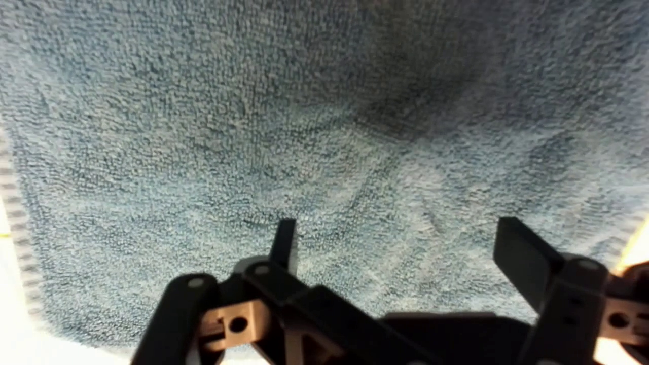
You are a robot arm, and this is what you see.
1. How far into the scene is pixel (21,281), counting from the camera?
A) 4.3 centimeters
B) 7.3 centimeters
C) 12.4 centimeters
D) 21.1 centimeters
D
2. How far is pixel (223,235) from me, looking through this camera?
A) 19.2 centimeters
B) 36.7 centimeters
A
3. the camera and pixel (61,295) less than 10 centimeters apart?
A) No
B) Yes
A
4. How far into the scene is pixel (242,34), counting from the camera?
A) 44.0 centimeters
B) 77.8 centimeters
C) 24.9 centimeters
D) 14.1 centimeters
D
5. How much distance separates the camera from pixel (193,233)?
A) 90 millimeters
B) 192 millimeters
B
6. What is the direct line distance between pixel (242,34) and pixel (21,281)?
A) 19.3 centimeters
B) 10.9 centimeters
A
